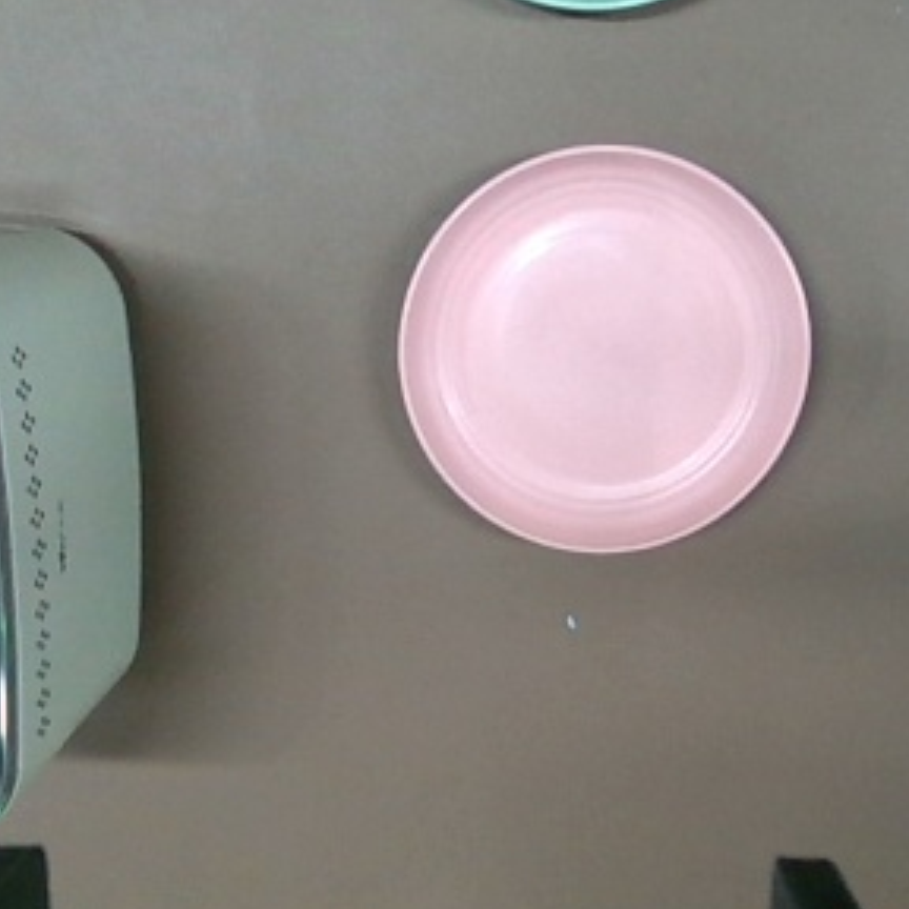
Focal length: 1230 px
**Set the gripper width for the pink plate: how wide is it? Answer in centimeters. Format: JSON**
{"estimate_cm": 20.3}

